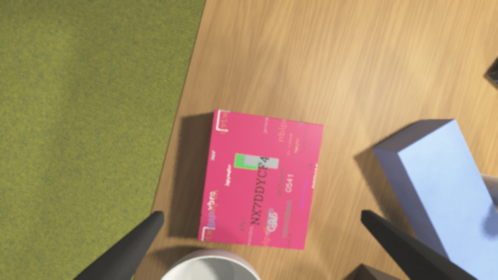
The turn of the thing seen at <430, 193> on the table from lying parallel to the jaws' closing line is 61°.
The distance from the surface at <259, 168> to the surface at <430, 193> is 0.215 m.
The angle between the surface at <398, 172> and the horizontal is 90°.
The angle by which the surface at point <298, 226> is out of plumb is 90°.
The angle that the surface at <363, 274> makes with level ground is 90°.
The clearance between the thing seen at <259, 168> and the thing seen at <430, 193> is 0.096 m.
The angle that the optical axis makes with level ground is 83°.
